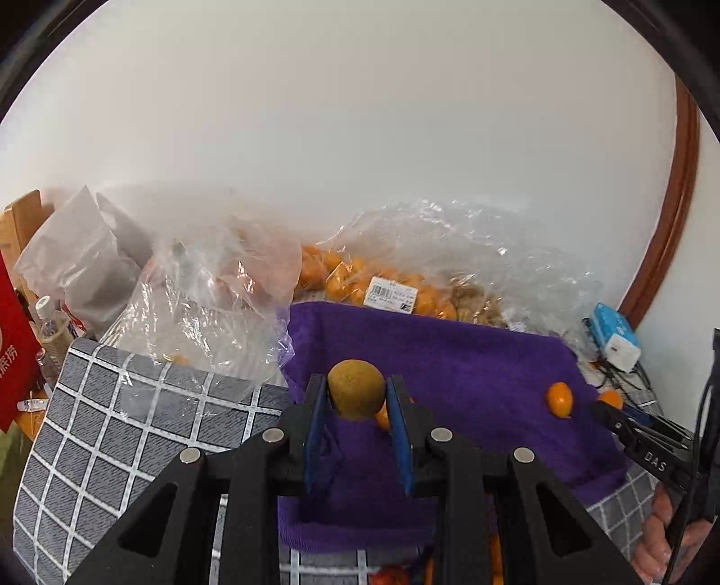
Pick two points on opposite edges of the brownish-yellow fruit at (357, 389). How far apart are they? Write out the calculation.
Physical size ≈ 2.7 cm
Opposite edges: (352, 359), (362, 419)
Size in the image = √((362 - 352)² + (419 - 359)²) = 61 px
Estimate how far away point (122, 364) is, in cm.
17.8
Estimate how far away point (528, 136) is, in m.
0.285
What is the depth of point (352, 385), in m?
0.112
